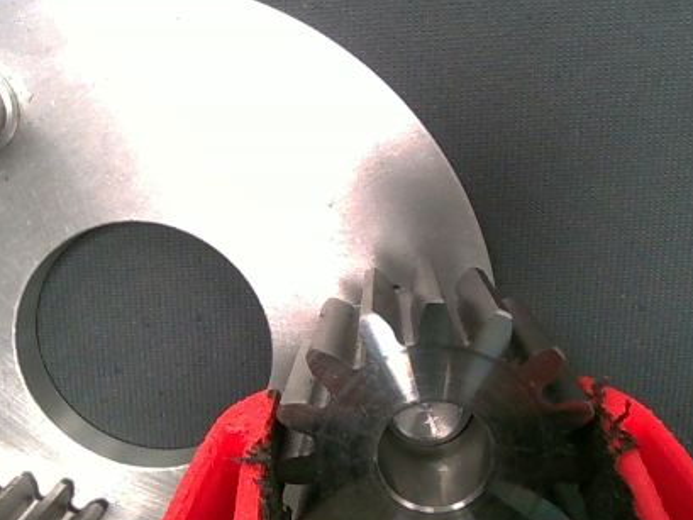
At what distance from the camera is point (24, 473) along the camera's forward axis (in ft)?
0.44

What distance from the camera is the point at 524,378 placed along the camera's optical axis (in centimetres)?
8.0

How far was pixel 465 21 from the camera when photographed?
115mm

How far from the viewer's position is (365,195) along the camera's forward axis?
4.61 inches

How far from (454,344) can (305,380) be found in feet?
0.07

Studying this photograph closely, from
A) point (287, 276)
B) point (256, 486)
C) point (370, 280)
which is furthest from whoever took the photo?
point (287, 276)

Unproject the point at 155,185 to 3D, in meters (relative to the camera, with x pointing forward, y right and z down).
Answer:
(0.119, -0.034, -0.013)

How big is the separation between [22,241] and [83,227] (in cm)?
1.2

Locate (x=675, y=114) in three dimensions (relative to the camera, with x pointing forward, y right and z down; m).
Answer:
(0.117, 0.060, -0.027)

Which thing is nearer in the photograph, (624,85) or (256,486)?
(256,486)

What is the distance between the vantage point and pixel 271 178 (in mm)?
117

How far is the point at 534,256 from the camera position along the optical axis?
124mm

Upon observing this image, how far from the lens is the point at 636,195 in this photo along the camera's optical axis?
0.12 meters

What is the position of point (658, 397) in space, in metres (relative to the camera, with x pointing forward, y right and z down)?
(0.129, 0.063, 0.028)

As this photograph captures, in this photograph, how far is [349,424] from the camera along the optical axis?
82mm

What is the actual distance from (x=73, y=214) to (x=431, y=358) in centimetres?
7.5

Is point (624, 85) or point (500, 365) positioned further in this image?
point (624, 85)

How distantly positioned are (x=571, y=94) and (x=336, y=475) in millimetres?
79

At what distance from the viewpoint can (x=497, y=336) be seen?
3.16 inches

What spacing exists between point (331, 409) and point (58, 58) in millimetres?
79

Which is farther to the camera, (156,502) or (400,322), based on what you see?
(156,502)

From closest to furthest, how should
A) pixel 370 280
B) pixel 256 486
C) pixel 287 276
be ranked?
pixel 256 486 < pixel 370 280 < pixel 287 276

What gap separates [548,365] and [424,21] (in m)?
0.07
